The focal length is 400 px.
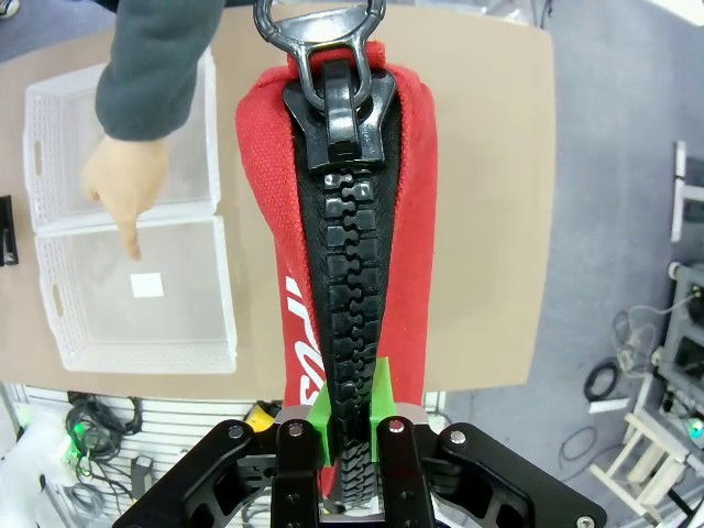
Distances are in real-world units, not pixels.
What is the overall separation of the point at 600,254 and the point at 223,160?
1674 millimetres

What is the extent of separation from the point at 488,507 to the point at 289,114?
11.5 cm

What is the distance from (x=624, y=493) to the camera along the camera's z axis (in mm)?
1652

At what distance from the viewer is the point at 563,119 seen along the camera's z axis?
54.77 inches

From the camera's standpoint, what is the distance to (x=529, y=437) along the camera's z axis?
71.03 inches

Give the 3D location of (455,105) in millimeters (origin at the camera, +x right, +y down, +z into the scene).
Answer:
(145, -233, 518)

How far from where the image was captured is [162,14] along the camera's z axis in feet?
0.700

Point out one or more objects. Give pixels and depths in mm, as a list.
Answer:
- pouch [386, 221]: 102 mm

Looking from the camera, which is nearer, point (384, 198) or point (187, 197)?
point (384, 198)

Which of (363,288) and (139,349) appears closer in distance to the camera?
(363,288)

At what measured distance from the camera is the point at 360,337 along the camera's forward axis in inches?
4.18

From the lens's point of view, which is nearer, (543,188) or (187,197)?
(187,197)

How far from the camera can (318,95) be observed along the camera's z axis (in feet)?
0.321

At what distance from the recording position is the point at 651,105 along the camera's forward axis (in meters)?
1.408

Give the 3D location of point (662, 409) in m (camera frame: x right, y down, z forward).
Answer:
(1.975, 0.889, 1.881)

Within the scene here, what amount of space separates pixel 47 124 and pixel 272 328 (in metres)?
0.467

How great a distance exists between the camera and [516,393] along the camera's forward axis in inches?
67.60

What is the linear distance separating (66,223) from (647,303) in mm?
2293
